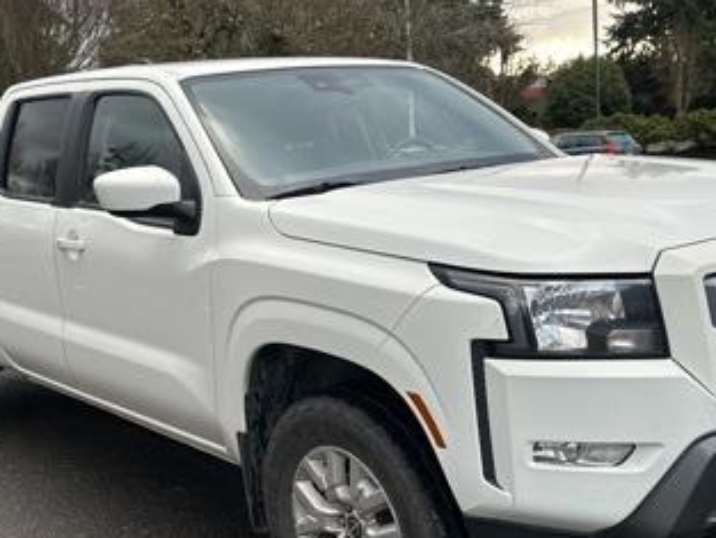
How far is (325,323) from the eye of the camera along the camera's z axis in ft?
10.6

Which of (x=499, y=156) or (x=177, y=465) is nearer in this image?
(x=499, y=156)

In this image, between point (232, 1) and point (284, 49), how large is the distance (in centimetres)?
120

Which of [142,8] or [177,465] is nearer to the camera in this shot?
[177,465]

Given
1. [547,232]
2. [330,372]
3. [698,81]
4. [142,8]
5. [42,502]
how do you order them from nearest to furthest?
1. [547,232]
2. [330,372]
3. [42,502]
4. [142,8]
5. [698,81]

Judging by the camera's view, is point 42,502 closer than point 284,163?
No

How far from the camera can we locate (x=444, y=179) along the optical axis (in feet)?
12.4

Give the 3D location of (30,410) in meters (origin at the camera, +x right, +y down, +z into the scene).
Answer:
(-1.97, 0.85, 6.48)

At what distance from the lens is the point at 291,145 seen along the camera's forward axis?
13.2 ft

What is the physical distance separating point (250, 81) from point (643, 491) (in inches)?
93.1

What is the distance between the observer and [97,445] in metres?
5.75

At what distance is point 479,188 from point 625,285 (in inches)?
33.2

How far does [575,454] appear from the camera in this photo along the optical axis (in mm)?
2771

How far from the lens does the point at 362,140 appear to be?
13.7 ft

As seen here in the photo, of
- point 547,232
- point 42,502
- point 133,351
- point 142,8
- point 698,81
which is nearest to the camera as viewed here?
point 547,232

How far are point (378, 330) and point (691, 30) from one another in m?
54.5

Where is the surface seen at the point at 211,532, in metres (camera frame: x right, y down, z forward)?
(-0.61, 1.09, 4.51)

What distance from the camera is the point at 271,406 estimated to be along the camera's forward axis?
3674mm

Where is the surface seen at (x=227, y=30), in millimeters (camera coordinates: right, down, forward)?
(-2247, -4089, 18661)

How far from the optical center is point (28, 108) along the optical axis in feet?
16.9

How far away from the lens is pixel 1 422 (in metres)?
6.27

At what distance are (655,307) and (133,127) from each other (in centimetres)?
236

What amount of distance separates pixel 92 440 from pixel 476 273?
3.56 m
